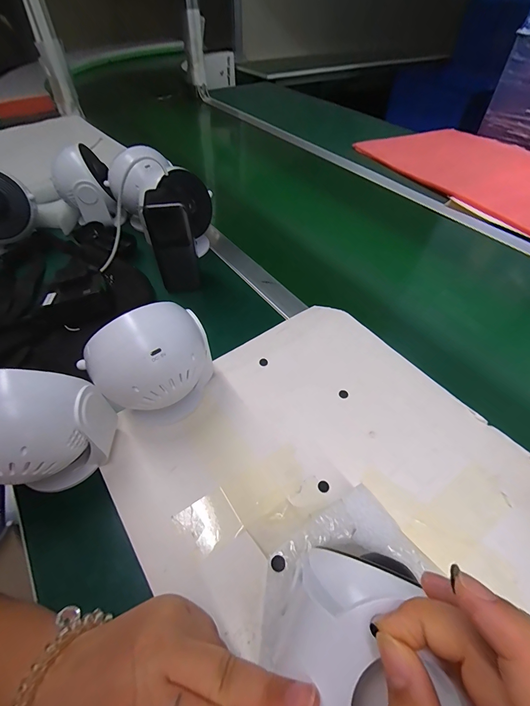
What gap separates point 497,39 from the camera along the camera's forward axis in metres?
1.558

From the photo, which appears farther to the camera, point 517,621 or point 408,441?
point 408,441

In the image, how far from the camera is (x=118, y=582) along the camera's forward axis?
26.0 centimetres

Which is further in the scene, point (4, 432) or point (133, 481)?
point (133, 481)

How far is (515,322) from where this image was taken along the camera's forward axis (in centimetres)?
112.0

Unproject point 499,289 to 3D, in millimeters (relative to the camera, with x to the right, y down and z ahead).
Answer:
(786, -212, 1093)

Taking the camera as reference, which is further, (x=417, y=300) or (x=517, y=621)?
(x=417, y=300)

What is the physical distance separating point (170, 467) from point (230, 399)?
9.4 centimetres

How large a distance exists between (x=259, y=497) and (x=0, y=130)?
4.429 feet

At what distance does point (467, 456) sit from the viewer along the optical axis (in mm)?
324

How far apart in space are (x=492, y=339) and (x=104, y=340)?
4.369ft

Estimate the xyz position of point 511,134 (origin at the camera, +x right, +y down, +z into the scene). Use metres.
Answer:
(0.673, -0.598, 0.889)

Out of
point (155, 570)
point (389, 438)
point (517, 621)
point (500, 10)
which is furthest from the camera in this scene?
point (500, 10)

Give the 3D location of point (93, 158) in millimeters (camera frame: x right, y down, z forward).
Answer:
(-284, -321, 538)

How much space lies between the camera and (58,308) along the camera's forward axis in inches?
16.36

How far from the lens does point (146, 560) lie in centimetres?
26.6

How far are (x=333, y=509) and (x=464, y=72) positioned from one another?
7.618 ft

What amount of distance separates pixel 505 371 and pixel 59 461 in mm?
1407

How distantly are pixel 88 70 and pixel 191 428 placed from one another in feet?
6.615

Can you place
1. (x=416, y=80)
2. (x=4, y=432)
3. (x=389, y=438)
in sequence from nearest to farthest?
1. (x=4, y=432)
2. (x=389, y=438)
3. (x=416, y=80)

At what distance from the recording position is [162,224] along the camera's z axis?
1.328 feet

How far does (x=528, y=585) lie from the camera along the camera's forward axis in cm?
25.7

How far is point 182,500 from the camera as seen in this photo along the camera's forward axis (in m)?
0.297
